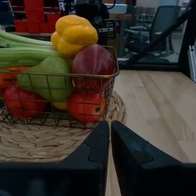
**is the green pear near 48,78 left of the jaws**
yes

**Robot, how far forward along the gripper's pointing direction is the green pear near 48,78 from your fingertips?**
0.189 metres

